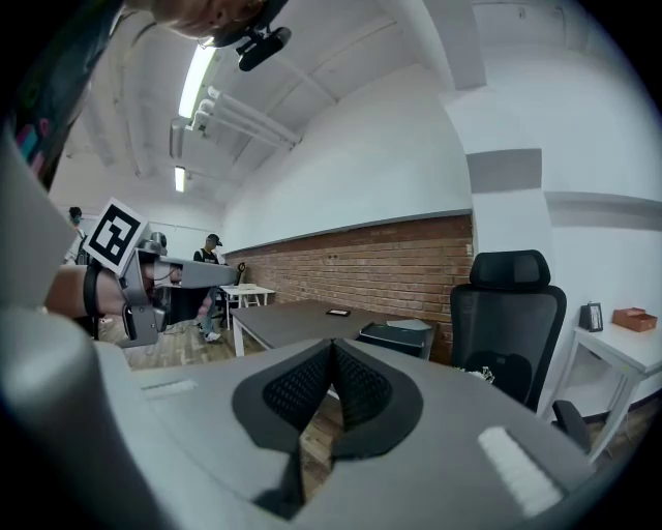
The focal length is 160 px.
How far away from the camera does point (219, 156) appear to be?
7.958ft

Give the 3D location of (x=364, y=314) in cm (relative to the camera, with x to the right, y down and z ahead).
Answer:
(22.8, 37.6, 107.8)

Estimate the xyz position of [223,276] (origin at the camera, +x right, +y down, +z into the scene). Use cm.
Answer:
(-14.3, 2.0, 17.9)

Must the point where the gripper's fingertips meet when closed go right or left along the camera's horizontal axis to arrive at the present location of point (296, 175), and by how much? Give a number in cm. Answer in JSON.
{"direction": "left", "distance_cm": 44.7}

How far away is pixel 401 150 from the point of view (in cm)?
90.7

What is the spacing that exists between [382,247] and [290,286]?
1233 mm

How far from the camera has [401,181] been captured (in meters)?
0.915

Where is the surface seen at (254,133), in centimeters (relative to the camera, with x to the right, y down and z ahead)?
(-104.1, -172.2, 159.9)

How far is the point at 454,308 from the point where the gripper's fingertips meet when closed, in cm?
76.1

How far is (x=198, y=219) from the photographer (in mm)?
3920

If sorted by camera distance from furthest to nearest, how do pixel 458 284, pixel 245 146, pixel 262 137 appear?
pixel 245 146 → pixel 262 137 → pixel 458 284

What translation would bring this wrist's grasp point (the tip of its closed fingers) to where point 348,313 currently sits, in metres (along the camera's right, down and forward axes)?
(0.114, 0.311, 0.968)

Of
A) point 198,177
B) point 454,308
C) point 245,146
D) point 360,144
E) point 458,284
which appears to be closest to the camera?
point 454,308

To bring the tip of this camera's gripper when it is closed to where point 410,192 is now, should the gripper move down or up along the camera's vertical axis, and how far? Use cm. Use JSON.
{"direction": "up", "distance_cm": 49.5}

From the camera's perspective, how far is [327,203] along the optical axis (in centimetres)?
136.1

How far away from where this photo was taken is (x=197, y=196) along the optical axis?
3.797 meters

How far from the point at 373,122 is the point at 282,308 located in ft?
5.692

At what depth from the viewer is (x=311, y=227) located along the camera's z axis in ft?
4.855

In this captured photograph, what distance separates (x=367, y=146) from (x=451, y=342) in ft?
5.075

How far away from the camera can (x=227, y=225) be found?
4.153 metres

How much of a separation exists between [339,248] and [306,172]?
1.001m

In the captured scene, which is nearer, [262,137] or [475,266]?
[475,266]

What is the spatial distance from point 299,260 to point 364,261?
852 millimetres

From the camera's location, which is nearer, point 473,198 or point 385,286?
point 473,198

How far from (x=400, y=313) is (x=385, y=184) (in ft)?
2.948

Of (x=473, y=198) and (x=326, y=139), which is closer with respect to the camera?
(x=473, y=198)

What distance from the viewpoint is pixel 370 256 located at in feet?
3.899
